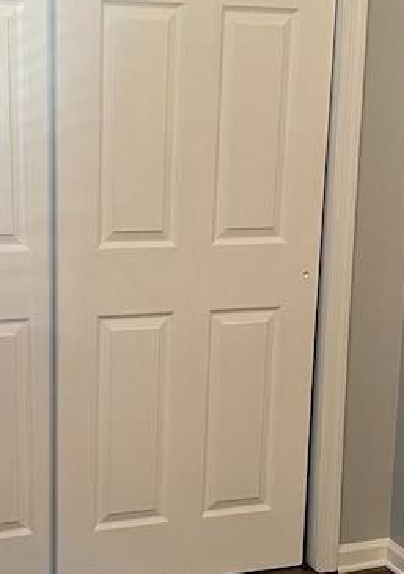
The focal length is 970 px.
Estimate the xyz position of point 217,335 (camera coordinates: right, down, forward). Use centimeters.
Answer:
(4, 14, 271)

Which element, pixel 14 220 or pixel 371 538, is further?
pixel 371 538

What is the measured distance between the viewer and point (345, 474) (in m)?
2.87

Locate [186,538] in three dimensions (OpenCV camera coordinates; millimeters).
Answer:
(-45, 723, 2756)

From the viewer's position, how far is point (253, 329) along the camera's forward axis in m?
2.74

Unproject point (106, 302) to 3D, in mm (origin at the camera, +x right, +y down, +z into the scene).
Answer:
(-254, 42, 2546)

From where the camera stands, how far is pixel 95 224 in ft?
8.19

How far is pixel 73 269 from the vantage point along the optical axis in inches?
98.1

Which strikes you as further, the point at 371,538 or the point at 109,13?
the point at 371,538

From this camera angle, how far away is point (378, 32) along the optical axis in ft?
8.81

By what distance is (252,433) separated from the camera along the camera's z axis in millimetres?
2794

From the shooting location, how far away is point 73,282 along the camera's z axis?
2.50m

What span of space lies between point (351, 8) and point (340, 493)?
1.35 m

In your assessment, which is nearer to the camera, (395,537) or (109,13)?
(109,13)

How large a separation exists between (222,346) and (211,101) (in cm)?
67

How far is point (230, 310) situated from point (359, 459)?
24.1 inches

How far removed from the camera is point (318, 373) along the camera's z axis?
281 centimetres

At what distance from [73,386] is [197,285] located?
1.42 ft

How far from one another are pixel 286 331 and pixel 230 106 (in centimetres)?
64

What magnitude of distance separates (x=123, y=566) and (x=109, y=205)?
1.02m

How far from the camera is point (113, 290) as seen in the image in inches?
100
